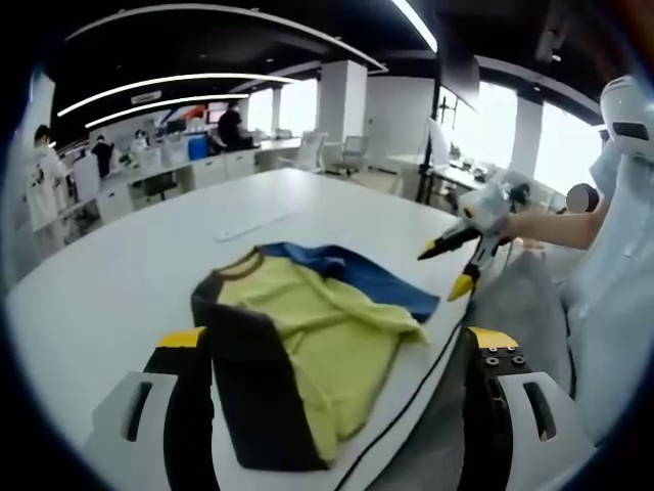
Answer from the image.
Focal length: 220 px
The range offset of the spot at (212, 249) beyond the crumpled garment at (307, 327) is 18.3 cm.
Between the spot at (363, 160) and the spot at (291, 217), the one lying at greater depth is the spot at (363, 160).
Measured point to point, the spot at (212, 249) and the crumpled garment at (307, 327) are 34.8 cm apart.
The distance between the lens and the spot at (415, 129) is 410.2 cm.
Between the spot at (392, 400) and the spot at (201, 85), the lens is nearest to the spot at (392, 400).
Measured from the camera, the spot at (449, 225) is 71.1 cm away.
